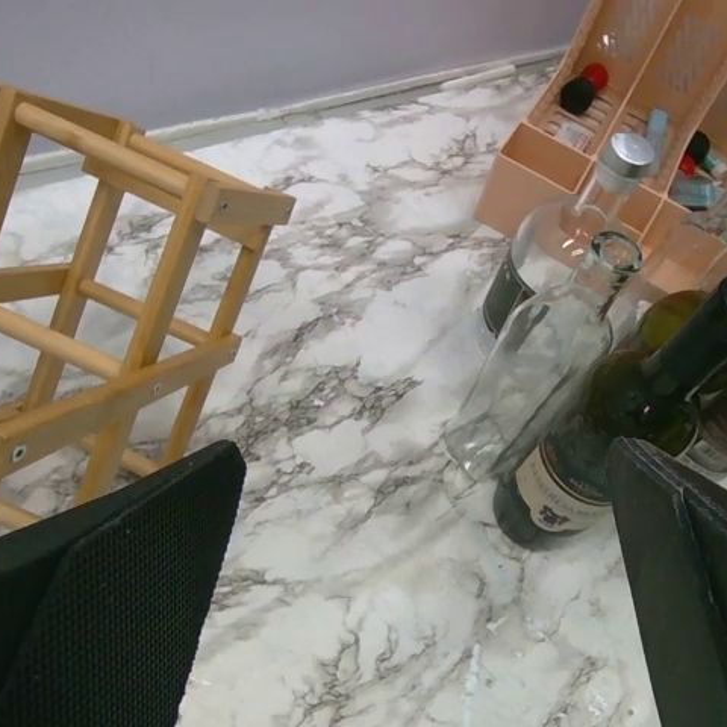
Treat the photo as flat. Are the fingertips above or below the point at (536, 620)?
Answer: above
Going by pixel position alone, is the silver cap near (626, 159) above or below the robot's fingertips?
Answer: above
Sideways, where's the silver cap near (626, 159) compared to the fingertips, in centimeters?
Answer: right: 12.1
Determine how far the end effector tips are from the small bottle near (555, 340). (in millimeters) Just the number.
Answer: 253
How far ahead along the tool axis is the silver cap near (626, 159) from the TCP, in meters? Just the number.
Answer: 0.299
